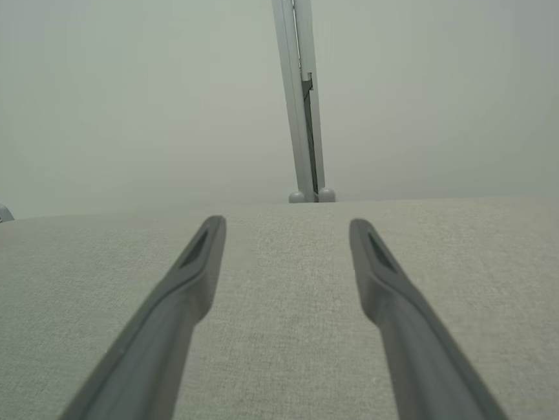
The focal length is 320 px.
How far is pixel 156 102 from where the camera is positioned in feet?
2.351

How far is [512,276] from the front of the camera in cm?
26.8

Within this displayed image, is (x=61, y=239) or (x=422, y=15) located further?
(x=422, y=15)

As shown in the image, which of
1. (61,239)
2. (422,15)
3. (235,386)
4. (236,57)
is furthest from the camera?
(236,57)

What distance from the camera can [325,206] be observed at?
0.438 meters

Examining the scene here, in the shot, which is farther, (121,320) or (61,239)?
(61,239)

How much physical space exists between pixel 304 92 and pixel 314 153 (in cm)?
13.4

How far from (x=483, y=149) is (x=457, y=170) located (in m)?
0.062

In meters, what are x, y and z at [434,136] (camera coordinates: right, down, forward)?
(0.319, -0.151, 0.636)

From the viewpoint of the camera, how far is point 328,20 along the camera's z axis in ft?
1.884

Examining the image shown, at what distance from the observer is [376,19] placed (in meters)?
0.556

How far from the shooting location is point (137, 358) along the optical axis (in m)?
0.061

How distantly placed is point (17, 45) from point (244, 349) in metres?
0.892

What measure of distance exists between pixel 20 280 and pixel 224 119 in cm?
47.2

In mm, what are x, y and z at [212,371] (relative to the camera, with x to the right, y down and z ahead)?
(-48, 116, 227)

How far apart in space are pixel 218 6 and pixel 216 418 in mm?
654

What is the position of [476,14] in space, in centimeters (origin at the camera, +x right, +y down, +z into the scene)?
(33.8, -33.6, 51.8)

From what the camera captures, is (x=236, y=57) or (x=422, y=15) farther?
(x=236, y=57)

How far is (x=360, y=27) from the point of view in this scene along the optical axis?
1.864 ft

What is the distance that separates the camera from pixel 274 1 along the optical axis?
572mm

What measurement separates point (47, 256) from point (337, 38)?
1.928ft

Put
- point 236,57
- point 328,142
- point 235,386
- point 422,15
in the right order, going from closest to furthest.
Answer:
point 235,386 → point 422,15 → point 236,57 → point 328,142

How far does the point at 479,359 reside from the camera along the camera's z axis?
0.676 feet
